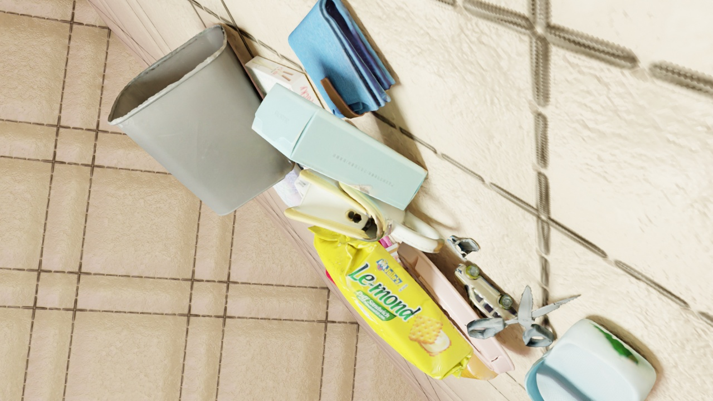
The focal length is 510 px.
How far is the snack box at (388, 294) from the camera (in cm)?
82.2
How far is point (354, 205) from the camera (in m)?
0.576
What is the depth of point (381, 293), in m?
0.640
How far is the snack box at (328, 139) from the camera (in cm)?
50.1
